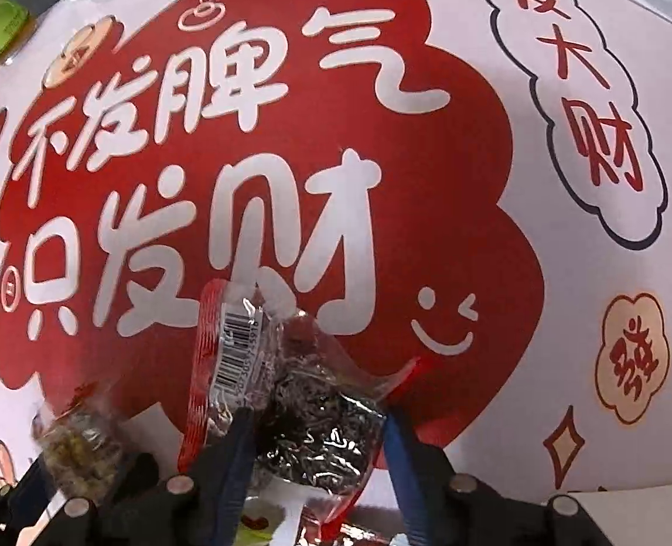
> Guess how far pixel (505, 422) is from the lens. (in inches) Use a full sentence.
Pixel (505, 422) sits 4.6 inches from the camera.
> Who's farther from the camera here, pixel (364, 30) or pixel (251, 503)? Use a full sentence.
Of pixel (364, 30) and pixel (251, 503), the more remote from the camera is pixel (364, 30).
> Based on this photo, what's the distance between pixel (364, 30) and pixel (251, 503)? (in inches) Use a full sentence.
The real-world distance between pixel (364, 30) and pixel (251, 503) is approximately 9.0 inches.
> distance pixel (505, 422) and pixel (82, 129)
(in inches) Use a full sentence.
distance from pixel (505, 422) to pixel (82, 129) is roughly 10.7 inches
